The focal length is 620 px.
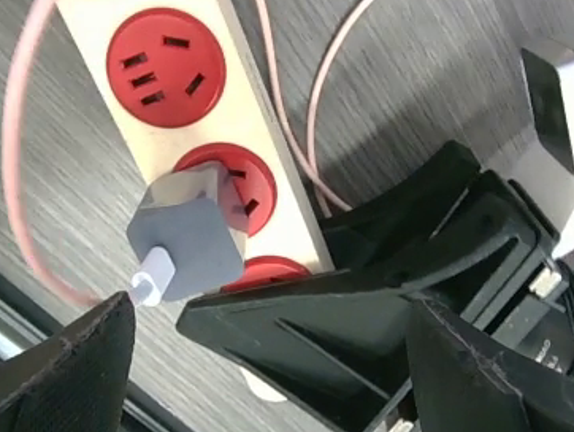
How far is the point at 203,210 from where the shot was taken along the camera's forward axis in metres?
0.17

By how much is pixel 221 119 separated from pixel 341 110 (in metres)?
0.07

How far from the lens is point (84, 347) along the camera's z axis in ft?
0.36

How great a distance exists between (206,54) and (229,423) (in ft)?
0.66

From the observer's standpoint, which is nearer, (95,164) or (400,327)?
(400,327)

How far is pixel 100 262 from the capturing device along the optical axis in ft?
0.86

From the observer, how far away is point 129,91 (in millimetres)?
189

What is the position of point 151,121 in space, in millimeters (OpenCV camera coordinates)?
(-42, -29, 194)

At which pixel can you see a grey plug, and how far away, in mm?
(184, 235), 174 mm

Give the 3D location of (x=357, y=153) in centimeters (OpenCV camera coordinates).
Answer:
(3.0, -2.6, 26.4)

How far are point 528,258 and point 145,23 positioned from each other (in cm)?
13.3

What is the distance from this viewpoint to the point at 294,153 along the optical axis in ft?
0.84

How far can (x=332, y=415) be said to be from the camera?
22.5 cm

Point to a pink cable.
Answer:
(24, 56)

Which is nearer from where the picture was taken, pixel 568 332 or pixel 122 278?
pixel 568 332

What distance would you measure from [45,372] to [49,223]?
0.17 metres

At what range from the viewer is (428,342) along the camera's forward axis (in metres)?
0.13

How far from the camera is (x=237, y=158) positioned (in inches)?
7.86

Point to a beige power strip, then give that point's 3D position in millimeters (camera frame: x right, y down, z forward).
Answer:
[195, 88], at (-28, -39, 190)

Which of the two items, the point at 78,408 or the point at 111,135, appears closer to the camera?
the point at 78,408
